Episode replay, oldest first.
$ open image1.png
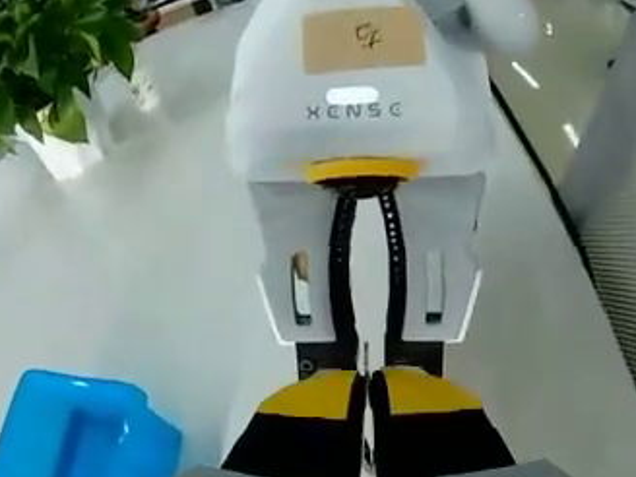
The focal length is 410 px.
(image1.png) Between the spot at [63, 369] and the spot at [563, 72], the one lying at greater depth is the spot at [563, 72].
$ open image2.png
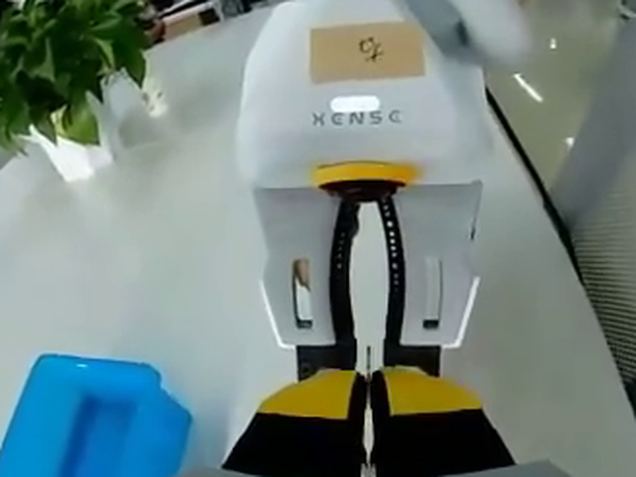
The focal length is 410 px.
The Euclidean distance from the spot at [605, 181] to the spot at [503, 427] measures 18.2 cm.
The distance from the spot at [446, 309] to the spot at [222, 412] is 16.9 cm.
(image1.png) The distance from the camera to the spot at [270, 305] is 15.2 cm.
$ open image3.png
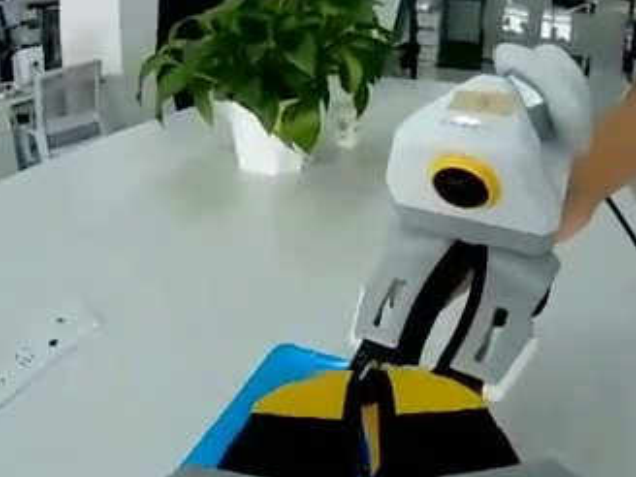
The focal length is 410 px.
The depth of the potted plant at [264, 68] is 52.1 cm.
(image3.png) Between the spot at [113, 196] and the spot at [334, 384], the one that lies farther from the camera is the spot at [113, 196].
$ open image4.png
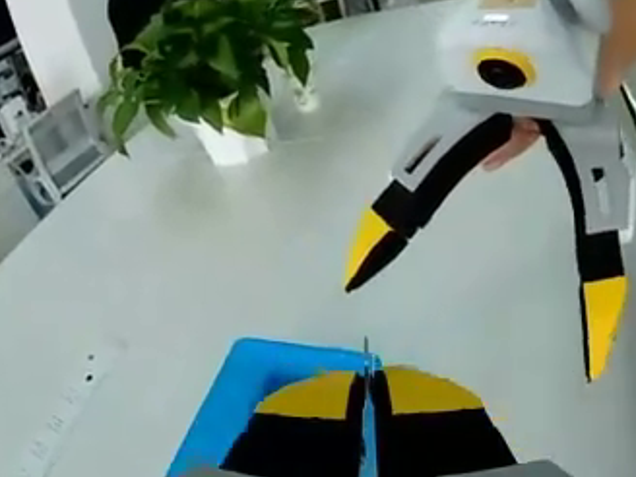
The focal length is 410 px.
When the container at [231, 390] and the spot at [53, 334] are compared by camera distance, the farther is the spot at [53, 334].
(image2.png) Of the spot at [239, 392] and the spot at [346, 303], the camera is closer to the spot at [346, 303].
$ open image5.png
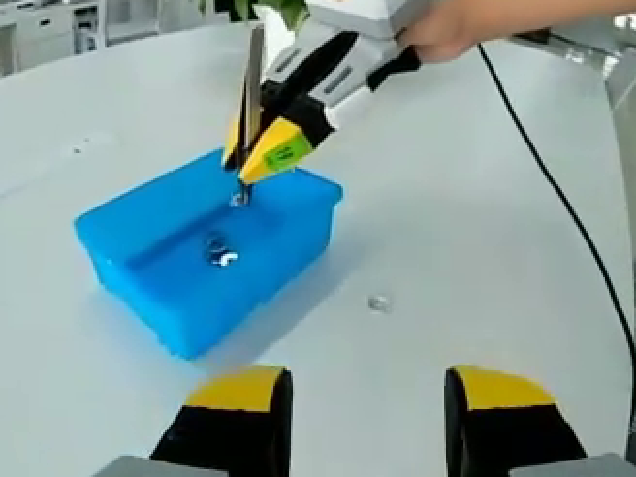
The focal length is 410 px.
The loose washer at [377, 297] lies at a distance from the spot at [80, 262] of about 23.2 cm.
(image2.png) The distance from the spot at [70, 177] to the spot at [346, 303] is 64.4 cm.
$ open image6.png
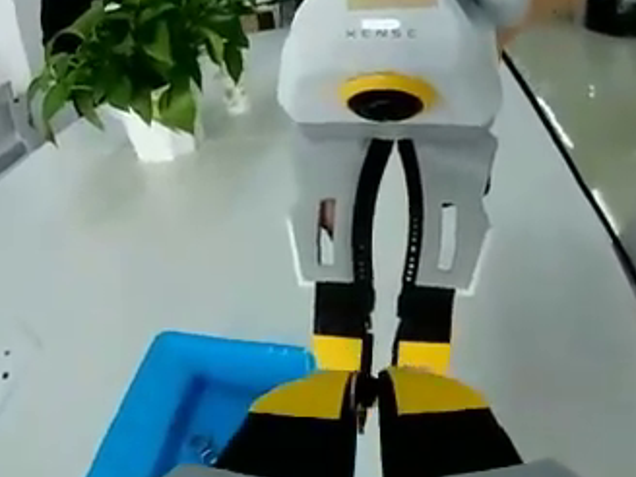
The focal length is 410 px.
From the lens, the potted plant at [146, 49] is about 45.2 cm away.
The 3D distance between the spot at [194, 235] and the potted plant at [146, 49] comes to 24.6 cm.
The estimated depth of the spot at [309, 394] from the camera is 9.8 cm.
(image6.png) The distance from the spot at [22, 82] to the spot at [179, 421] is 310.0 cm.
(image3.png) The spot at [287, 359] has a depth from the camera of 25.8 cm.
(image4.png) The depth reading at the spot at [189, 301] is 45.9 cm.
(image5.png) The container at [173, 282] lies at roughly 28.2 cm from the camera.
